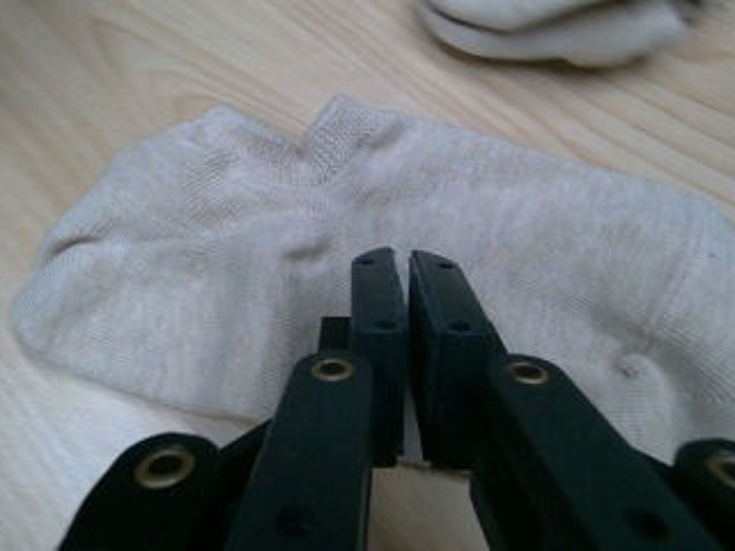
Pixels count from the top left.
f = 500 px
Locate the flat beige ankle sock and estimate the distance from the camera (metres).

426,242, 0.11 meters

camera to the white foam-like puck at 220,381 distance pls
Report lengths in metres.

not in the image

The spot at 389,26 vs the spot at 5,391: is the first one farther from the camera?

yes

